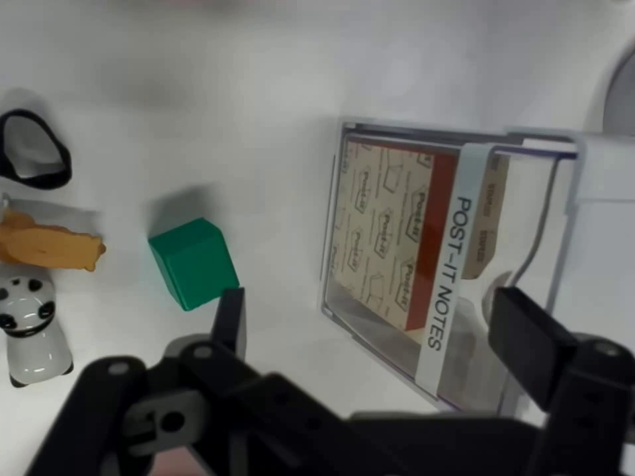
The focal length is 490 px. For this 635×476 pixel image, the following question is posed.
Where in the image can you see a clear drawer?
(448, 284)

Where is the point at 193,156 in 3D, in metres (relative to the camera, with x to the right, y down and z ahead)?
(-0.060, -0.040, 0.231)

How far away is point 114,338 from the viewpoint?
23.5 centimetres

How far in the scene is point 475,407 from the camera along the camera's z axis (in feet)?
0.617

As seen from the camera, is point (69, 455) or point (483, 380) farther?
point (483, 380)

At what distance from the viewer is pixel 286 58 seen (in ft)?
0.794

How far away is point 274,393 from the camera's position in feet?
0.303

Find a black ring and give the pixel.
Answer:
(28, 151)

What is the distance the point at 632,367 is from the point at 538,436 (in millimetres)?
43

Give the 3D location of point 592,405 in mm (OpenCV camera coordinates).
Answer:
(50, 31, 93)

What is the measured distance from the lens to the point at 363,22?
259 millimetres

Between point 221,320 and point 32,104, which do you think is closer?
point 221,320

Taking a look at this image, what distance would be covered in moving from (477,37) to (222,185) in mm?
183

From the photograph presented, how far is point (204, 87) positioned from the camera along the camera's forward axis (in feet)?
0.737

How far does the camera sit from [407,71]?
283 mm

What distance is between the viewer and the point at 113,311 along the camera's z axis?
0.231m

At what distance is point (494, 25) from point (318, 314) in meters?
0.207

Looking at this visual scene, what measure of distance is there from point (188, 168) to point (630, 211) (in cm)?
18.0

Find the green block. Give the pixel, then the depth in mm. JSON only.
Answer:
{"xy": [196, 264], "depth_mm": 218}

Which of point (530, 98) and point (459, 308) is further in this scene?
point (530, 98)
